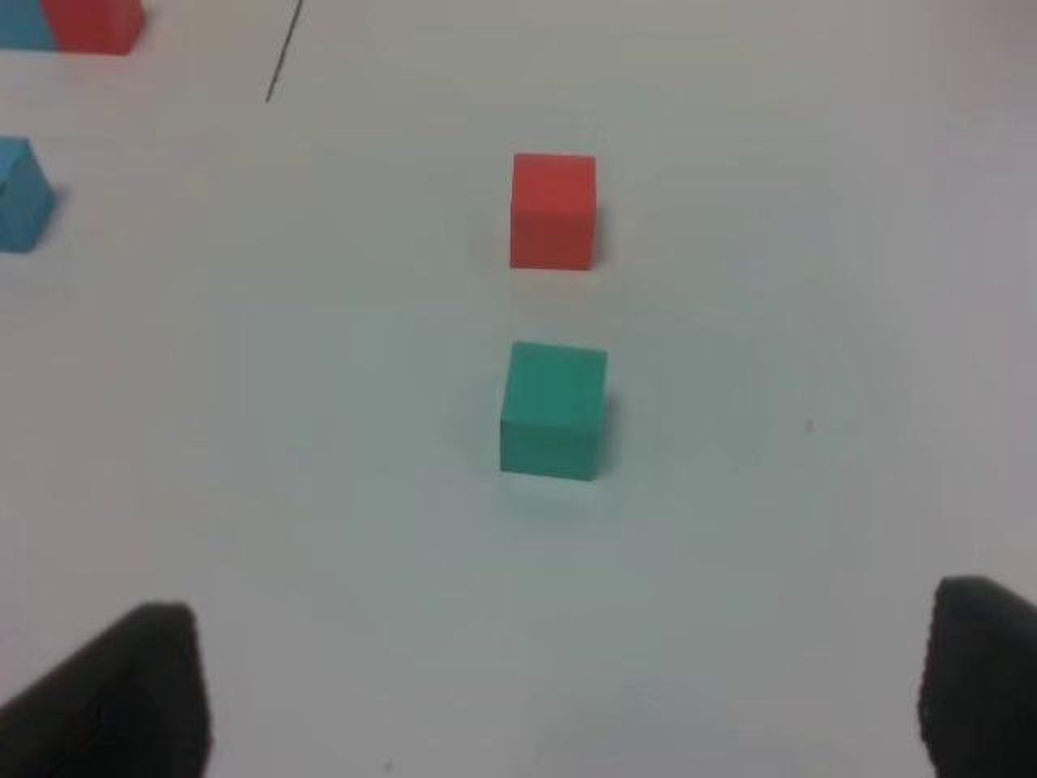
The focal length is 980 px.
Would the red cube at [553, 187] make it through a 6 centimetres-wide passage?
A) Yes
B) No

A)

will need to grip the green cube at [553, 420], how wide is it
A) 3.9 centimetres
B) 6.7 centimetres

A)

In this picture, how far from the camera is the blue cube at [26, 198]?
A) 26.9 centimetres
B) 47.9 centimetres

B)

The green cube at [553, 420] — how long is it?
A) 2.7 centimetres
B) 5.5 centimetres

B)

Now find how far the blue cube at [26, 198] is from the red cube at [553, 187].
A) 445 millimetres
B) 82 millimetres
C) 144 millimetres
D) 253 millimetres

D)

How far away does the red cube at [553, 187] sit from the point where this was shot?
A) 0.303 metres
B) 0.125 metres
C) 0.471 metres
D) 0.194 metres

C)

